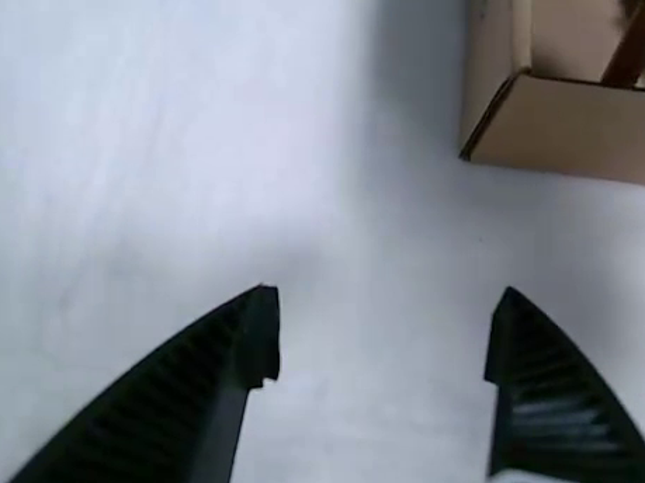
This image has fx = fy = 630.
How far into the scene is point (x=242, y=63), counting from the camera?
It's roughly 20.4 cm from the lens.
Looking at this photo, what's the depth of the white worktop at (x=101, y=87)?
About 19.9 cm from the camera.
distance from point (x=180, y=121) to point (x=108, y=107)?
It comes to 2.3 cm.
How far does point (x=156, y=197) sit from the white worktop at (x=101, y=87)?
roughly 4.3 cm
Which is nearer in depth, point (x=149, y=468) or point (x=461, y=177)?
point (x=149, y=468)
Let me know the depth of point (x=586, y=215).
About 19.1 cm from the camera.
